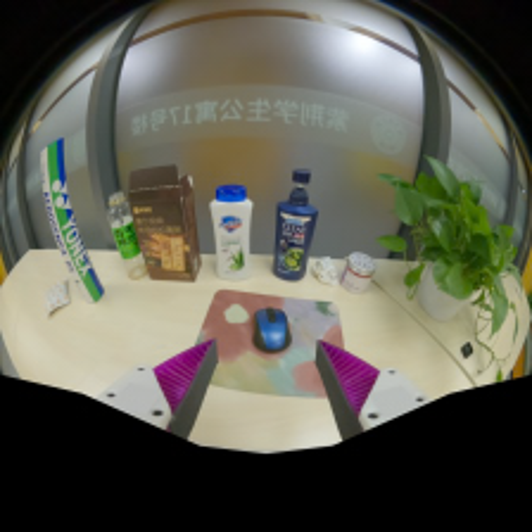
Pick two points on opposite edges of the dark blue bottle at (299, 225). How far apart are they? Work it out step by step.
Real size ≈ 7.4 cm
Endpoints: (275, 224), (313, 226)
Apparent size = √((313 − 275)² + (226 − 224)²) = 38 px
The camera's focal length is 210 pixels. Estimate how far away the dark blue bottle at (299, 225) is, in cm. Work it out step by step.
Distance from the camera = focal length × real size ÷ apparent size = 210 × 7.4 ÷ 38 = 40.9 cm
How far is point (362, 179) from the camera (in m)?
0.502
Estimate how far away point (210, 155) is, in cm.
47.3
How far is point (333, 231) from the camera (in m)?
0.609
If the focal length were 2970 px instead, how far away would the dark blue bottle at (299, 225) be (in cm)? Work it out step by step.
Distance from the camera = focal length × real size ÷ apparent size = 2970 × 7.4 ÷ 38 = 578.4 cm
